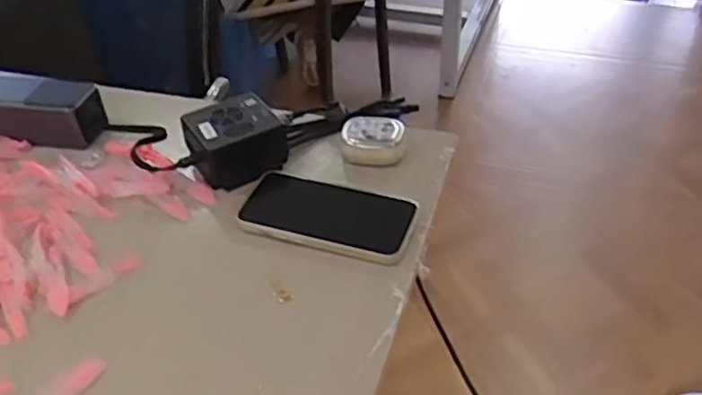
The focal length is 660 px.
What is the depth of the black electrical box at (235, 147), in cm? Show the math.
Opposite edges: (194, 164), (286, 128)
Real size across the line of sight ≈ 9.3 cm
Apparent size = √((286 - 194)² + (164 - 128)²) = 99 px
Depth = focal length × real size / apparent size = 660 × 9.3 / 99 = 62.0 cm
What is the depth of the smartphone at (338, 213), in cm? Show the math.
Opposite edges: (247, 197), (410, 235)
Real size across the line of sight ≈ 14.2 cm
Apparent size = √((410 - 247)² + (235 - 197)²) = 167 px
Depth = focal length × real size / apparent size = 660 × 14.2 / 167 = 56.1 cm
